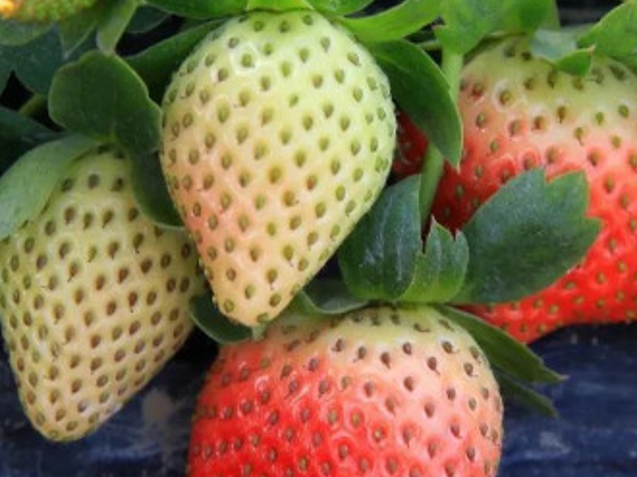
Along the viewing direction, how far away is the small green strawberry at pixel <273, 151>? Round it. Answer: 0.31 metres
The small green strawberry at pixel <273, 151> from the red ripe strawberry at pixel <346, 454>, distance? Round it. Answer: 0.04 metres
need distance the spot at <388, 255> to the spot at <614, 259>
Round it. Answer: 0.03 metres
